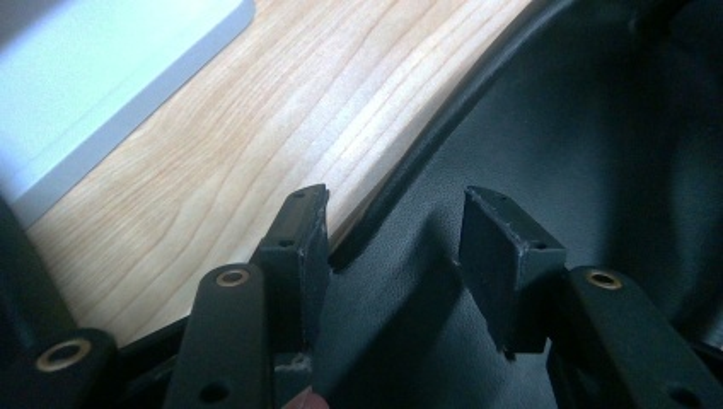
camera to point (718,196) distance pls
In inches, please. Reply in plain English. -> In this image, the depth of point (718,196) is roughly 5.1 in.
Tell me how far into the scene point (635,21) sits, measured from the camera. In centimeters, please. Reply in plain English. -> Looking through the camera, point (635,21) is about 16.8 cm away.
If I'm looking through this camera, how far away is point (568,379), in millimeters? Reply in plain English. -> Point (568,379) is at a depth of 65 mm.
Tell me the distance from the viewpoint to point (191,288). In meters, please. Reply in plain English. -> The depth of point (191,288) is 0.129 m.
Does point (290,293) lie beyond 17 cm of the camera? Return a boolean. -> False
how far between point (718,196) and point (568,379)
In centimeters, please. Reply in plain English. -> The distance of point (718,196) from point (568,379) is about 11.4 cm.
